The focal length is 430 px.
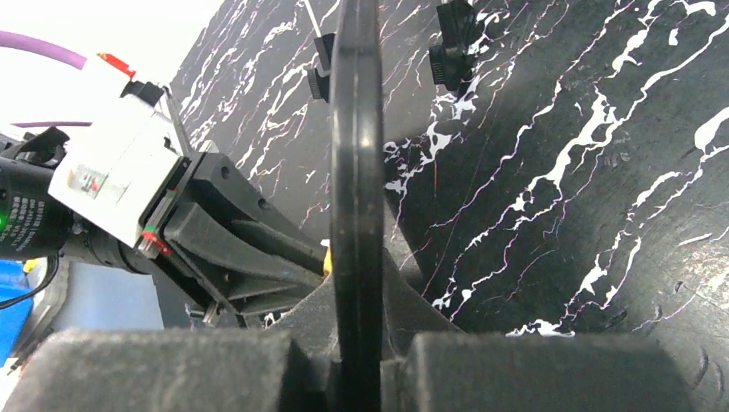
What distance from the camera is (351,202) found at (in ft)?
0.209

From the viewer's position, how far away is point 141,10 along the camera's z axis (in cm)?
73.6

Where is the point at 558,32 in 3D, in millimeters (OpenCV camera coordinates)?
(138, -123, 302)

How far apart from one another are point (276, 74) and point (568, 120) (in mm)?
383

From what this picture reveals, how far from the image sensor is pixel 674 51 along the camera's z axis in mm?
248

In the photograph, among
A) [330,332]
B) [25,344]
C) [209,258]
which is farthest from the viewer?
[25,344]

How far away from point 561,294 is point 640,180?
7.8 centimetres

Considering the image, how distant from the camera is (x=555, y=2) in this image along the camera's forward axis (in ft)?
1.021

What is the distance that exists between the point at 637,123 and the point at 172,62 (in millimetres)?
797

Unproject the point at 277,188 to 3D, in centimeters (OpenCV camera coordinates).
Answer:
(-9.4, -1.9, 47.2)

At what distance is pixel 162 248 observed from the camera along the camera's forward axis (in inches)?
9.22

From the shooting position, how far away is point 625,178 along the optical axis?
0.806ft

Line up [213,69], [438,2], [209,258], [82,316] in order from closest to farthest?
[209,258] < [438,2] < [213,69] < [82,316]

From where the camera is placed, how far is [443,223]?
319mm

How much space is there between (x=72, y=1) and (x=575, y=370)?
883mm

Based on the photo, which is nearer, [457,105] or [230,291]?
[230,291]

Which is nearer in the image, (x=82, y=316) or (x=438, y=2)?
(x=438, y=2)

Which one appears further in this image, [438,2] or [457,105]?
[438,2]

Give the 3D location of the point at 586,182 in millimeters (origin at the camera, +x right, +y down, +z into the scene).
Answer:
(135, -14, 259)

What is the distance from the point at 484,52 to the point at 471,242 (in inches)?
6.09

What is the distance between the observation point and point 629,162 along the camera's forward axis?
0.246 meters

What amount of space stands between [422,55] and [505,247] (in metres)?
0.196

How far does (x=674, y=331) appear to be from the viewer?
21.1 centimetres
